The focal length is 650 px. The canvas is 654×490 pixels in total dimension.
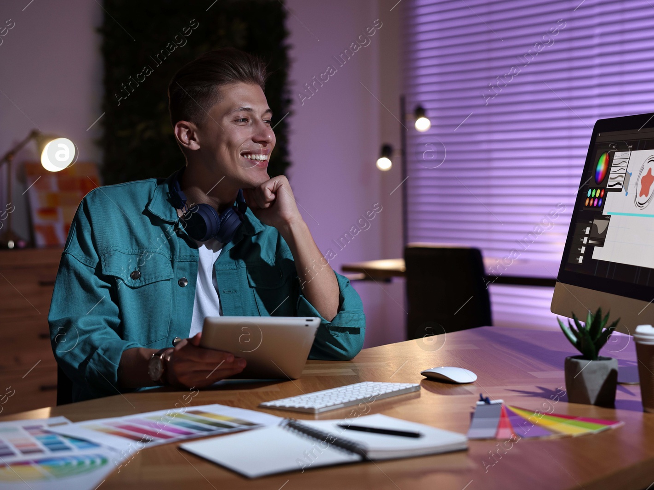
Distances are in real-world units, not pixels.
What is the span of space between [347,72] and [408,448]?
4472 millimetres

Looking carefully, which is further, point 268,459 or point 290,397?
point 290,397

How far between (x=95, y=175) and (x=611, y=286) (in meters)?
3.22

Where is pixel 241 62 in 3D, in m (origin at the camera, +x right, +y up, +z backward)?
(-0.24, 0.51, -1.84)

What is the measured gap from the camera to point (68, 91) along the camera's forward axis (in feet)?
12.5

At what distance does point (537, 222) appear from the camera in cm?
427

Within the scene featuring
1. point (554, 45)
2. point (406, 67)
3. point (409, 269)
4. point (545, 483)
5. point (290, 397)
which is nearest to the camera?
point (545, 483)

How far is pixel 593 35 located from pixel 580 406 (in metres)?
3.48

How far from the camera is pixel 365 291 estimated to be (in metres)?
5.17

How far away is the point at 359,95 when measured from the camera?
5.15 meters

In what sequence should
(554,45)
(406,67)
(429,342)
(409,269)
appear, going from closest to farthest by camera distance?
1. (429,342)
2. (409,269)
3. (554,45)
4. (406,67)

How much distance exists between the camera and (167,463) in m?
0.87

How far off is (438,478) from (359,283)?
433cm

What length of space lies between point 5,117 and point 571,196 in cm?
338

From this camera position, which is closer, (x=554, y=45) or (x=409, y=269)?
(x=409, y=269)

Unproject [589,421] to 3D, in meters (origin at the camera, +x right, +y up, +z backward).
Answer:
(0.41, -0.28, -1.02)

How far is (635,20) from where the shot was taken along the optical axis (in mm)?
3792

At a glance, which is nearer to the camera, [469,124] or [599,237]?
[599,237]

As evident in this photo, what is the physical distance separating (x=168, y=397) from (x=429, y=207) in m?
3.97

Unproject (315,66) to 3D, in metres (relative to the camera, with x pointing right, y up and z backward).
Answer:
(-0.08, 1.32, -4.82)

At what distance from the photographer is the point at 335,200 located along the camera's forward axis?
5.01 metres

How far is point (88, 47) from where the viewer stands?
3.86 metres

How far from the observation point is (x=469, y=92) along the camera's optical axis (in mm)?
4666
